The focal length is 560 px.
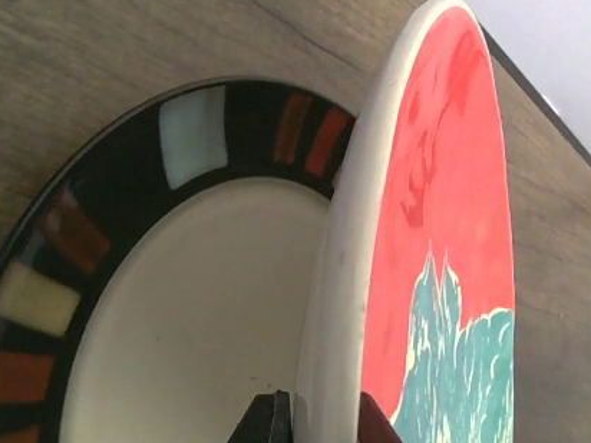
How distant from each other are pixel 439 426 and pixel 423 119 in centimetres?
10.5

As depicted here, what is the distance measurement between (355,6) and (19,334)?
0.718ft

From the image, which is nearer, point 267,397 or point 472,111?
point 267,397

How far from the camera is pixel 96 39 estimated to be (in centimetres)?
17.3

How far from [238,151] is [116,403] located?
8.8 cm

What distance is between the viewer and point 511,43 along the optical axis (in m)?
0.449

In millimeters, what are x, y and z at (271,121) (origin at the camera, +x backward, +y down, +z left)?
(-198, -35, 8)

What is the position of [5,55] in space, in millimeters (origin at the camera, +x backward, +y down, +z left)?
(-153, -45, 78)

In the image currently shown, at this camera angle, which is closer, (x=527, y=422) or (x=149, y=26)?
(x=149, y=26)

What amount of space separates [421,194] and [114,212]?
0.091 meters

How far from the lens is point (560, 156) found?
50.6 cm

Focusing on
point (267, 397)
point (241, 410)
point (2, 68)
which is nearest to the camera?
point (267, 397)

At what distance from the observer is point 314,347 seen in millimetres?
75

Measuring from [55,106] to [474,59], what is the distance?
12.4 cm

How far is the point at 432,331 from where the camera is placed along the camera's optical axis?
0.189 metres

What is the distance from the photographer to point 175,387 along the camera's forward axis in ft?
0.586

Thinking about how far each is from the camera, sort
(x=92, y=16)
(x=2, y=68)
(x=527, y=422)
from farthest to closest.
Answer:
1. (x=527, y=422)
2. (x=92, y=16)
3. (x=2, y=68)

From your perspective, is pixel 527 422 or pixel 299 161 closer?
pixel 299 161

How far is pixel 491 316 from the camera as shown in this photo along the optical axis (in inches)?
9.25

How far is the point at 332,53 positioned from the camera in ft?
0.857

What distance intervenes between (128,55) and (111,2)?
17 mm

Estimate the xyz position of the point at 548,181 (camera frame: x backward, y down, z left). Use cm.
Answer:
(-47.9, -3.5, -21.9)

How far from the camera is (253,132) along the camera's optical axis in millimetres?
194
